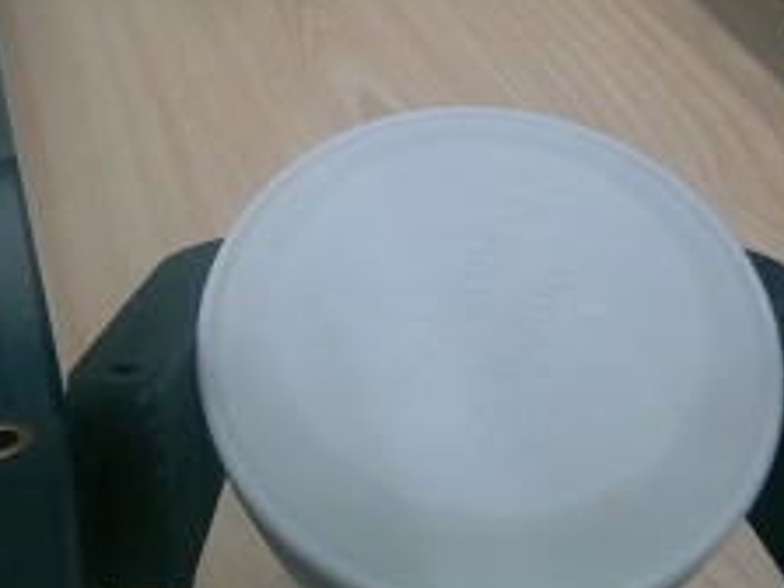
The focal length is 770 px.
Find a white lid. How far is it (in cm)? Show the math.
Location: (491, 358)
Edge pixels: (201, 374), (778, 374)
Span in pixels = 778 - 201 = 577 px
True span: about 6.2 cm
Distance from the camera = focal length * true span / span in pixels = 770 * 6.2 / 577 = 8.3 cm
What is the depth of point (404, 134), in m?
0.106
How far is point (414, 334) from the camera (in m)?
0.085
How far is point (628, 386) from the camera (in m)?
0.081
